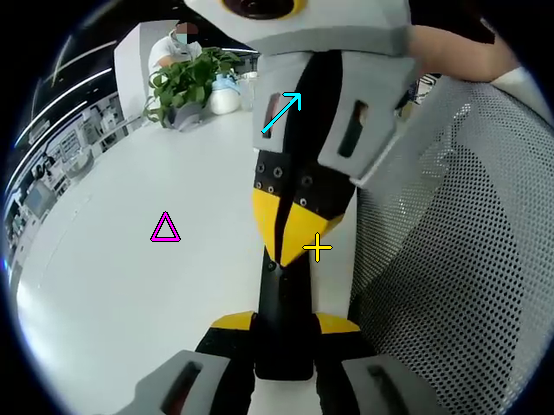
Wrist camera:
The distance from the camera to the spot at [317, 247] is 165 millimeters.
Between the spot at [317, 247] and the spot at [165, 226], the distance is 177 millimeters.
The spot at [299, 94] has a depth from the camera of 77 millimeters.
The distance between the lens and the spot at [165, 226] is 188 millimeters.
